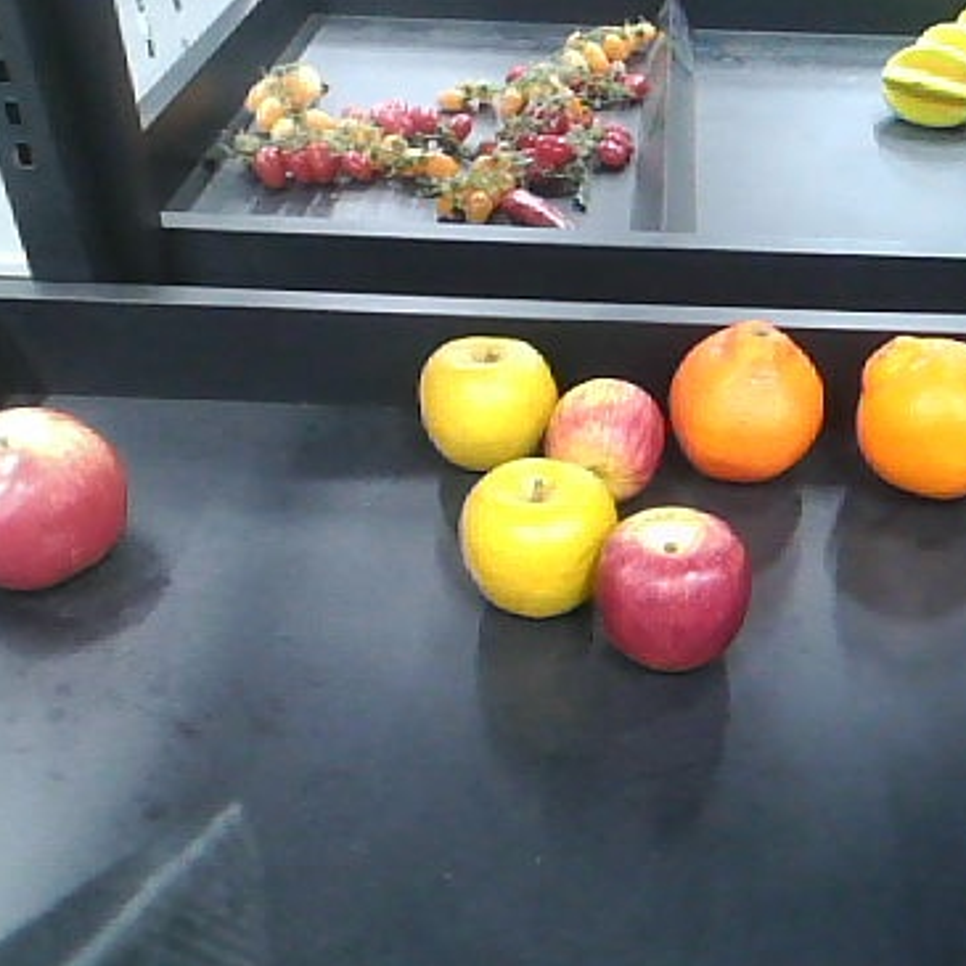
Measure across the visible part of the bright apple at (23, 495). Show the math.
Actual span ~ 8.9 cm
Edges: (23, 408), (23, 588)
Apparent span = 588 - 408 = 180 px
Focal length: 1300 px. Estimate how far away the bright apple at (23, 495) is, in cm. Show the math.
Distance from the camera = focal length * actual span / apparent span = 1300 * 8.9 / 180 = 64.3 cm
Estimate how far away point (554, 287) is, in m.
0.89
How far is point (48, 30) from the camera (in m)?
0.73
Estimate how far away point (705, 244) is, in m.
0.87
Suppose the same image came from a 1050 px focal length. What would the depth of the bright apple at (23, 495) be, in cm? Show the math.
Distance from the camera = focal length * actual span / apparent span = 1050 * 8.9 / 180 = 51.9 cm
